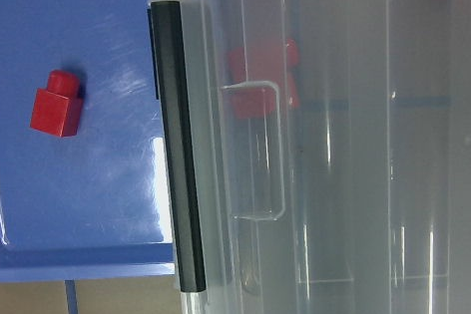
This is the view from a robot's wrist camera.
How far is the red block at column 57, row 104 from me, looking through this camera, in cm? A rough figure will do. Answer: about 40 cm
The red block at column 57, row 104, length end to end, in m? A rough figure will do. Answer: about 0.06 m
